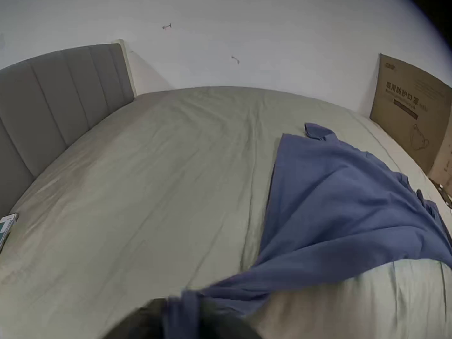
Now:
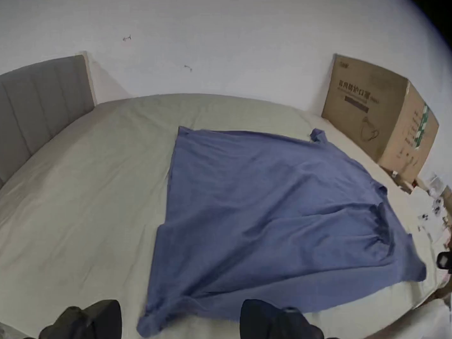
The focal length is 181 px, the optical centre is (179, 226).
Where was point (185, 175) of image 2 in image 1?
[272, 182]
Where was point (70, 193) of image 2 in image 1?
[123, 196]
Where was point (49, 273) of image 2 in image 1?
[103, 311]
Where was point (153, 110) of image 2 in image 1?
[205, 102]
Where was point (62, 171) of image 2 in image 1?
[108, 166]
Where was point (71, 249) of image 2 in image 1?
[134, 278]
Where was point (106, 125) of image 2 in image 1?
[155, 116]
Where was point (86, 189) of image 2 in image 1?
[146, 192]
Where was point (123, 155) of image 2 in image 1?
[187, 150]
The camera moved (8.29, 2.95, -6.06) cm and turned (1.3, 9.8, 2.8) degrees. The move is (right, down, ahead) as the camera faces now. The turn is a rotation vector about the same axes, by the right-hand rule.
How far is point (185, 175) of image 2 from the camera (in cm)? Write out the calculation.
In image 1: (272, 182)
Lens distortion: too large to triangulate
Depth by eye ≈ 32.9 cm
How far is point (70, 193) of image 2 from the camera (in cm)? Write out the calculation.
In image 1: (123, 196)
Lens distortion: too large to triangulate
Depth by eye ≈ 31.5 cm
